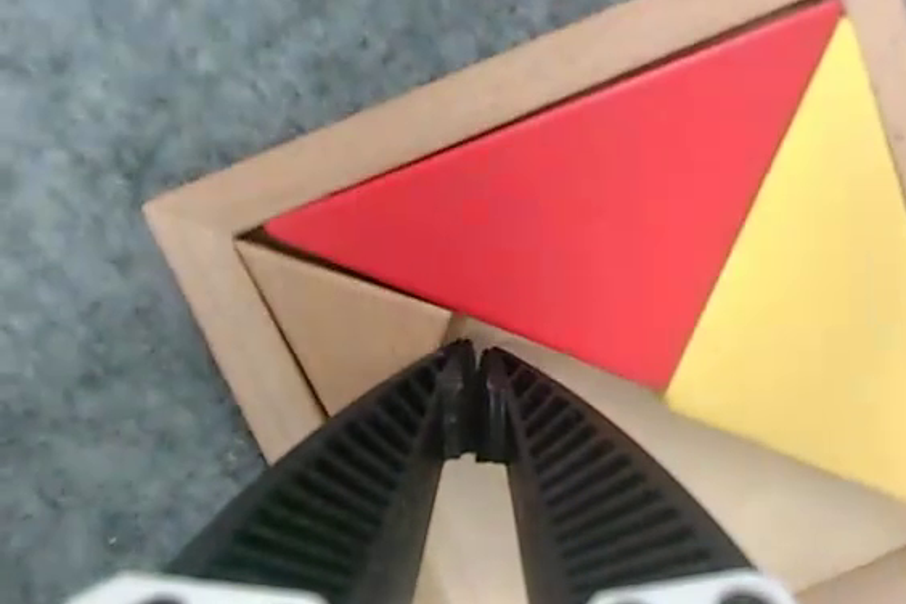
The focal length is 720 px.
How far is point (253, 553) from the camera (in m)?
0.080
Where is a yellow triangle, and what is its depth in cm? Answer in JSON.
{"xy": [815, 359], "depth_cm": 12.2}
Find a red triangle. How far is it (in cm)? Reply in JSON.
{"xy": [575, 227], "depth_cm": 11.5}
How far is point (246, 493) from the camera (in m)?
0.087
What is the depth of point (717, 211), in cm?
11.7
